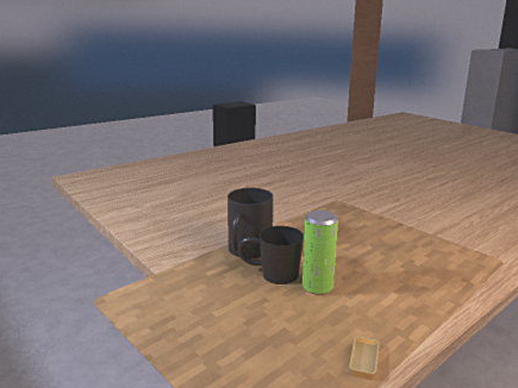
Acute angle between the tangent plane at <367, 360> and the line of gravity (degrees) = 90
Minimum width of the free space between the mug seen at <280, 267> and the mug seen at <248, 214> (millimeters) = 11
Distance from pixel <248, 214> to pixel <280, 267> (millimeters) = 121
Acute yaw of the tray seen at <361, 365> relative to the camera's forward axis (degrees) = 19
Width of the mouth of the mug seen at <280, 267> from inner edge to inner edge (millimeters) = 75
